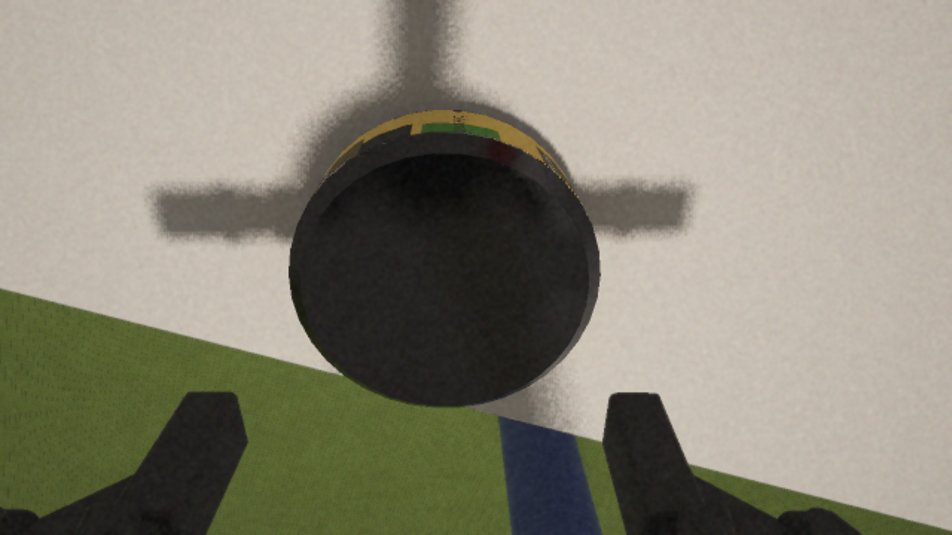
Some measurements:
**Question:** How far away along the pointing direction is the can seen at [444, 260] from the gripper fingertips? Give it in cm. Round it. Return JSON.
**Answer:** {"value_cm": 6}

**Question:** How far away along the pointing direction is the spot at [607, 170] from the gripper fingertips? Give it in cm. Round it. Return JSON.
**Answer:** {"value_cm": 9}

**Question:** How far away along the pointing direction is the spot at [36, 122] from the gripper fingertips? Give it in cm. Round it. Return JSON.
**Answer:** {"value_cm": 9}

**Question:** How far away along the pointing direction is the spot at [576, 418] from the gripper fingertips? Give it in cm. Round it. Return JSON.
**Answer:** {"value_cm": 9}

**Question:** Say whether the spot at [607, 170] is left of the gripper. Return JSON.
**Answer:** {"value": false}

